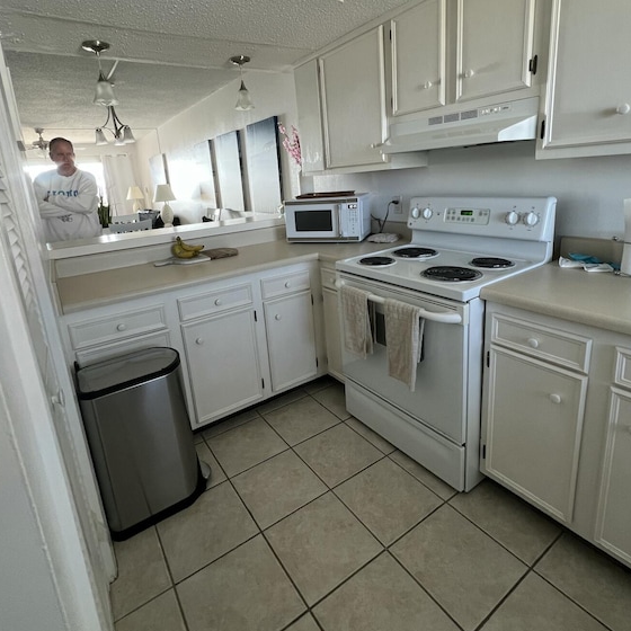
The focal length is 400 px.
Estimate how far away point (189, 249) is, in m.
2.350
